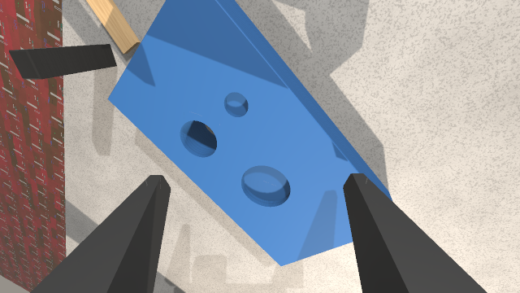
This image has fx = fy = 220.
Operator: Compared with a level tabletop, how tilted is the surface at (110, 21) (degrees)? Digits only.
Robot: 0
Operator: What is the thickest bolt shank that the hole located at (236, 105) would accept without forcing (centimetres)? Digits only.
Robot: 1.6
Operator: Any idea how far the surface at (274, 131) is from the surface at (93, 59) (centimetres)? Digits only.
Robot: 14.5
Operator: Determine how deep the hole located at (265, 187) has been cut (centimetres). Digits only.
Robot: 0.7
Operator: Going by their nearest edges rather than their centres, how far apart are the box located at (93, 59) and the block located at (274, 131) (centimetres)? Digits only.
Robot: 2.5
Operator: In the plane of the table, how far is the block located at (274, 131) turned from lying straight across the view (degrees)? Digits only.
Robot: 47
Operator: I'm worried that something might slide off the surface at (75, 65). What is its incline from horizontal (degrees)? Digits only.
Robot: 90
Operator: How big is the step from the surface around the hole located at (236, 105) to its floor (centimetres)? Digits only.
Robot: 0.4
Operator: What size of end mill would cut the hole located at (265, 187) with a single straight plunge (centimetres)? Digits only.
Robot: 3.6
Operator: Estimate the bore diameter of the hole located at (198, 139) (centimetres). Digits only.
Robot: 2.8
